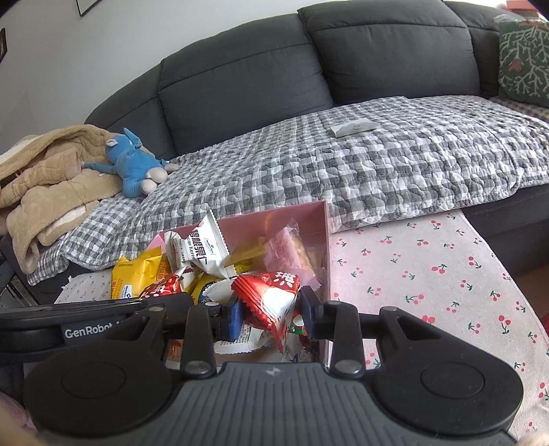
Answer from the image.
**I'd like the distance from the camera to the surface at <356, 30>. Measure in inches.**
The surface at <356, 30> sits about 22.9 in away.

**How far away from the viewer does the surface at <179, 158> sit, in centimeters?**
Around 78.2 cm.

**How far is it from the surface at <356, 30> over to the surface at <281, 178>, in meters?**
About 0.659 m.

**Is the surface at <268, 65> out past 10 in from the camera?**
Yes

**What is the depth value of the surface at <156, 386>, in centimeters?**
The camera is 4.6 cm from the surface at <156, 386>.

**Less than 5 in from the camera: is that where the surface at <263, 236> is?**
No

